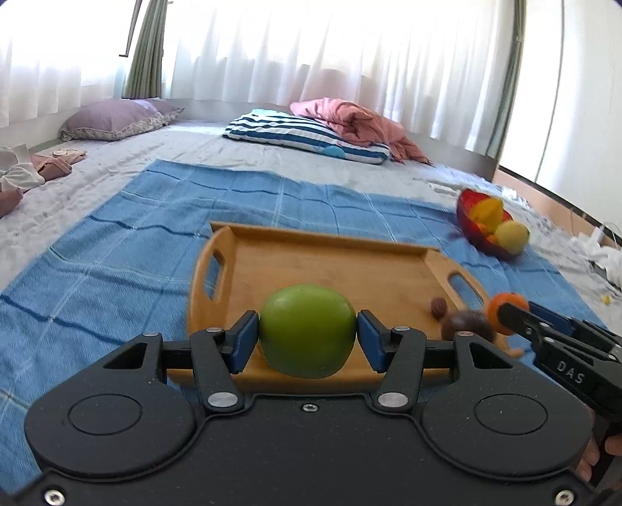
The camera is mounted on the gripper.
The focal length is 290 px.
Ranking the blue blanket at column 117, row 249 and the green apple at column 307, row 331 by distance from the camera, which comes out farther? blue blanket
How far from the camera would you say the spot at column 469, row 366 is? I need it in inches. 2.7
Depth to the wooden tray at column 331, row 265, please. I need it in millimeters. 391
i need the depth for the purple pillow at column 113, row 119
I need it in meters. 0.905
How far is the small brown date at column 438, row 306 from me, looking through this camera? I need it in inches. 12.9
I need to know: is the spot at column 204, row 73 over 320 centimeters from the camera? No
